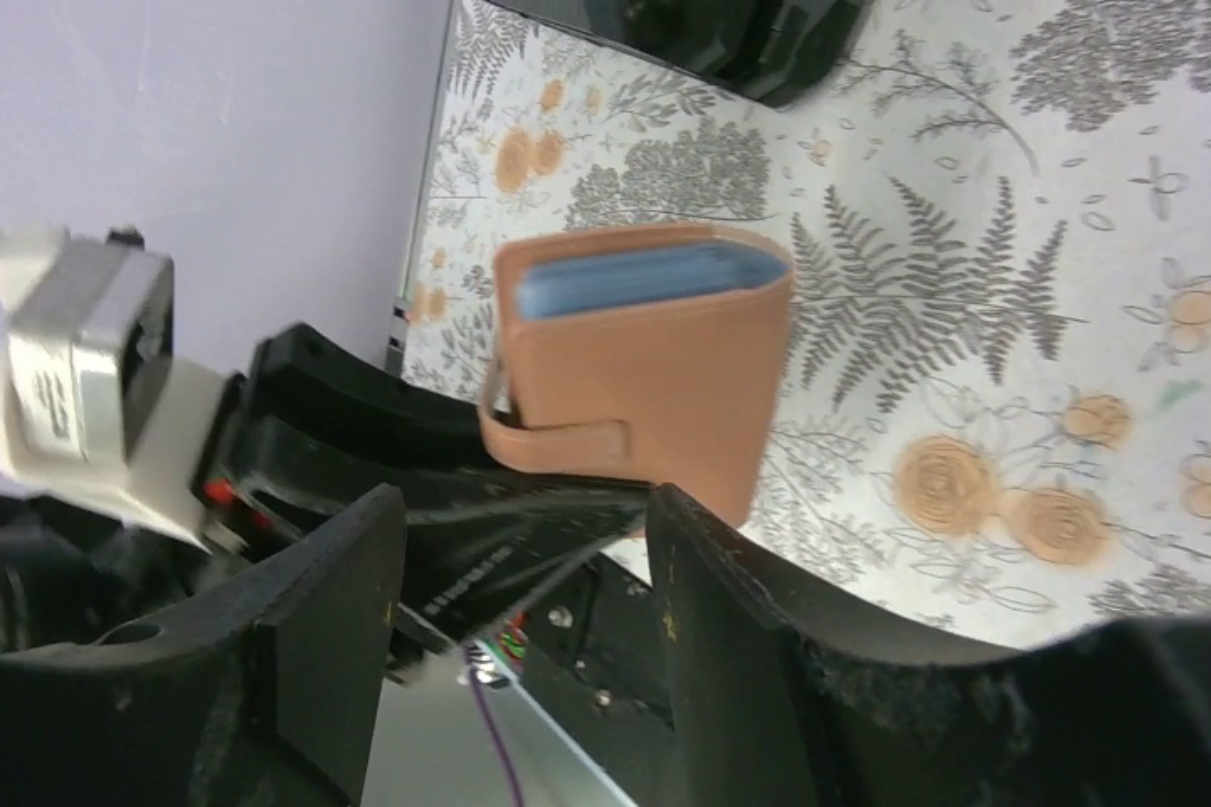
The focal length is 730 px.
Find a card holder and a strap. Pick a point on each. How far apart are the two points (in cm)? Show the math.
Card holder: at (638, 382), depth ≈ 19.3 cm
Strap: at (564, 449), depth ≈ 20.5 cm
Difference in the image plane ≈ 2.7 cm
Depth difference = 20.5 - 19.3 = 1.2 cm
Distance = sqrt(difference in the image plane^2 + depth difference^2) = sqrt(2.7^2 + 1.2^2) = 3.0 cm
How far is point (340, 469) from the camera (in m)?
0.199
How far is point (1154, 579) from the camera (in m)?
0.235
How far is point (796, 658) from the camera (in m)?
0.067
